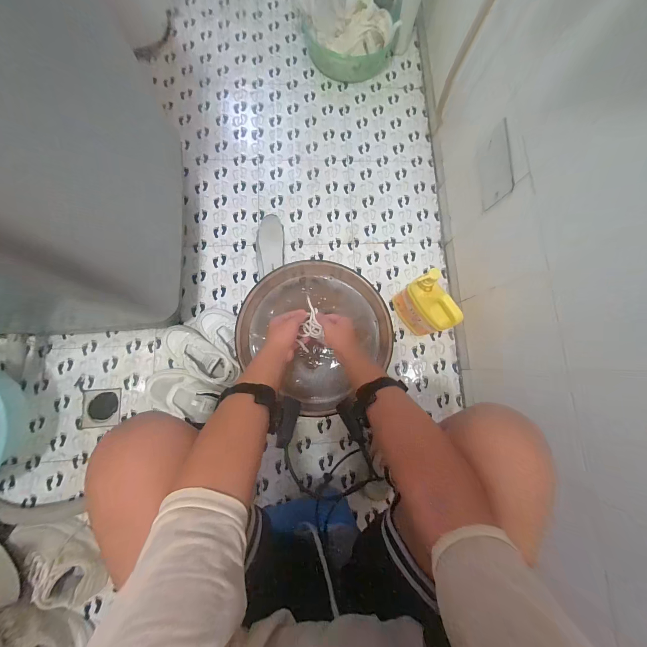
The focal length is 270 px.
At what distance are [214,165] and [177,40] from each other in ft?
1.617

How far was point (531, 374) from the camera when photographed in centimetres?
59.3

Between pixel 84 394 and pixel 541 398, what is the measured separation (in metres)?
1.133

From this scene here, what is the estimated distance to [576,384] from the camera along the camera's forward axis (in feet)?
1.595

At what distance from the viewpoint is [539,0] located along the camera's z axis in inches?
20.72

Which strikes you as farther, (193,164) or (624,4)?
(193,164)

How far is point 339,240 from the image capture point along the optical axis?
88.6 centimetres

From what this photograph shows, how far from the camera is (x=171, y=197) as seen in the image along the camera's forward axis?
655 mm

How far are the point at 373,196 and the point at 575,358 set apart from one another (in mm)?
705

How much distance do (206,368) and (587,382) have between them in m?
0.822

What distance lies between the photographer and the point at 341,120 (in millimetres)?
947

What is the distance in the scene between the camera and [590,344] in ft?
1.511

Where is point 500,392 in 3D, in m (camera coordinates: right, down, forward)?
(0.442, 0.173, 0.686)

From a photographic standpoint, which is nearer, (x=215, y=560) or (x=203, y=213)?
(x=215, y=560)

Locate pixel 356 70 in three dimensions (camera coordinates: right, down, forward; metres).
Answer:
(0.109, -0.844, 0.916)

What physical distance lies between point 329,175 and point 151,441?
90.1 cm

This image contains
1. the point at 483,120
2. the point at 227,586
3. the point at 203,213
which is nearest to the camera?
the point at 227,586

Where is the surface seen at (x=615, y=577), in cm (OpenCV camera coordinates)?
(47.4, 41.2, 44.5)

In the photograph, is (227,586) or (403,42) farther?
(403,42)

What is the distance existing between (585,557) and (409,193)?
97.5cm

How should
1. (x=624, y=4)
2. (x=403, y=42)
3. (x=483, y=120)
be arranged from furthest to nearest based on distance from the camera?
(x=403, y=42), (x=483, y=120), (x=624, y=4)

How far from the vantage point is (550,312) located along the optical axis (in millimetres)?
534

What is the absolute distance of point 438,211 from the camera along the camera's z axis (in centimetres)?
91.8
